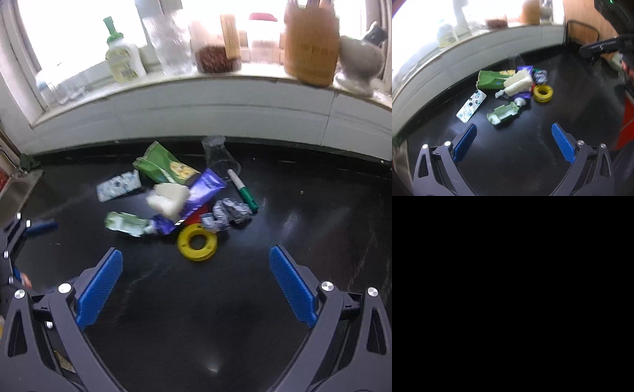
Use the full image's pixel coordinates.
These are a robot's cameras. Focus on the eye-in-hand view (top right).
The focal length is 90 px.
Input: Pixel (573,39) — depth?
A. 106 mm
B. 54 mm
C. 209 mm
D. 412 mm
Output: D. 412 mm
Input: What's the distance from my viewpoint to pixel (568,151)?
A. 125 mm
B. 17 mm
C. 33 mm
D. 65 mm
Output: D. 65 mm
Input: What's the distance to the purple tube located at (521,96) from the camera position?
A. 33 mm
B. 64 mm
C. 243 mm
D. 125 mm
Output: C. 243 mm
